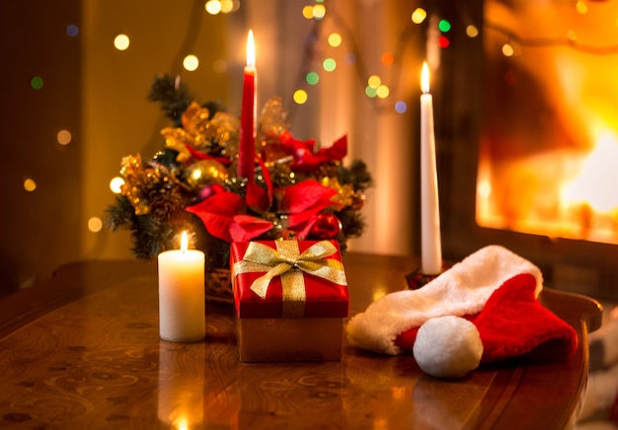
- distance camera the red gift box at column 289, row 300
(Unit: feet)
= 4.1
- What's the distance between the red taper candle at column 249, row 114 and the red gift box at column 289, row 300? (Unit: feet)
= 0.9
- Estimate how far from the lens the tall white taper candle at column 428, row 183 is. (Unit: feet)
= 4.7
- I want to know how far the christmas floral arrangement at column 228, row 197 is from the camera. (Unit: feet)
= 4.6
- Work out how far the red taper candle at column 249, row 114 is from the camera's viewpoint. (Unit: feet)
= 4.7
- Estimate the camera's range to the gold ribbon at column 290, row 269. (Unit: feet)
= 4.2
